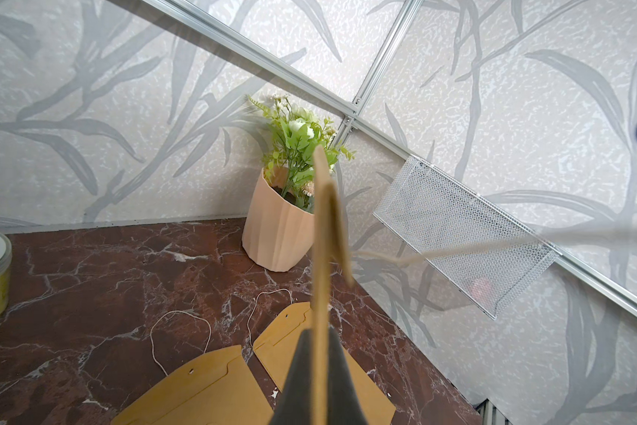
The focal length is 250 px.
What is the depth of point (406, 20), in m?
0.73
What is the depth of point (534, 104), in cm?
58.2
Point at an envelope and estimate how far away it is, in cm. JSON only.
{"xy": [274, 346], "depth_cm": 45.1}
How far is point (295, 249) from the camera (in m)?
0.57
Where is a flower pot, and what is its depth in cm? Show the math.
Position in the image: (277, 240)
Endpoints: (249, 208), (303, 255)
Size in pixels = √((303 − 249)² + (255 − 208)²) = 72 px
True size ≈ 16.2 cm
Depth = focal length × true size ÷ size in pixels = 250 × 16.2 ÷ 72 = 56.2 cm
